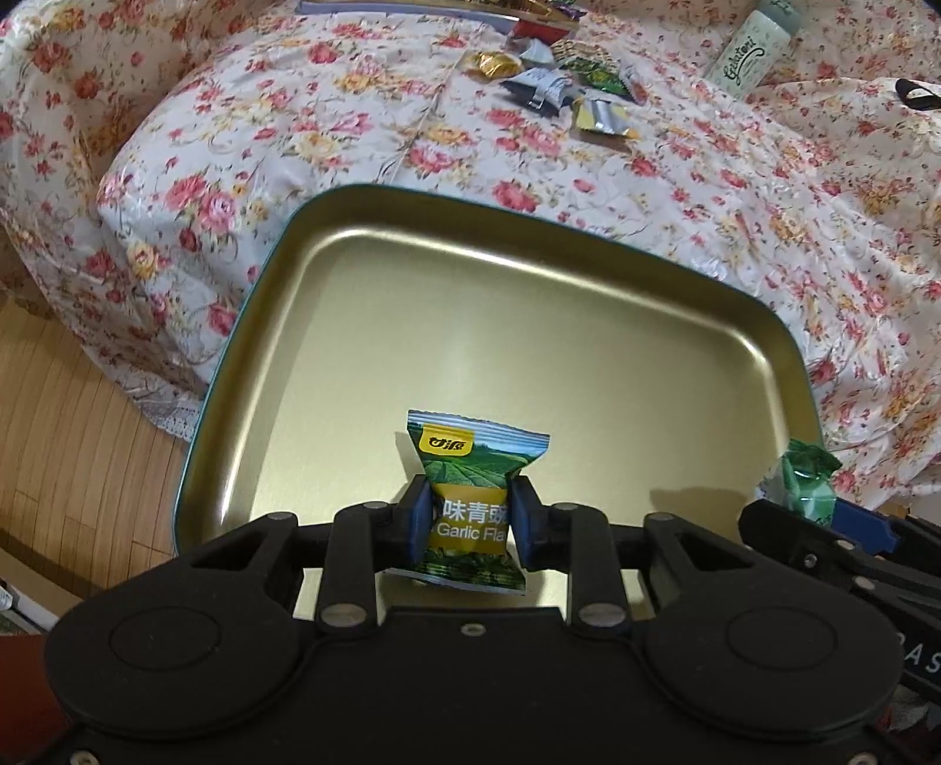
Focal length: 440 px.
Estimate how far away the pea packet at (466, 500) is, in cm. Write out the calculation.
Actual size ≈ 5.7 cm
Opposite edges: (453, 587), (479, 420)
Size in the image = √((479 − 453)² + (587 − 420)²) = 169 px
Distance from the camera = focal length × actual size ÷ size in the image = 440 × 5.7 ÷ 169 = 14.8 cm
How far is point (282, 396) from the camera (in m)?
0.187
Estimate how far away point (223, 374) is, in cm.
15.5
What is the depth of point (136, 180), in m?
0.201
